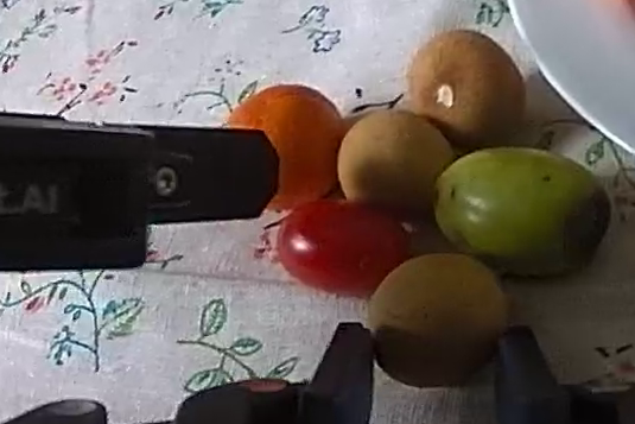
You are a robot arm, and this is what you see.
Toward the green fruit at (524, 210), the kiwi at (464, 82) must move in the image in this vertical direction: down.
To reach the green fruit at (524, 210), the glossy cherry tomato at (338, 248) would have to move horizontally in the image, toward the right.
To reach the kiwi, the glossy cherry tomato at (338, 248) would have to move horizontally in the image, toward the right.
The kiwi is the target; the vertical direction the glossy cherry tomato at (338, 248) needs to travel in the image is up.
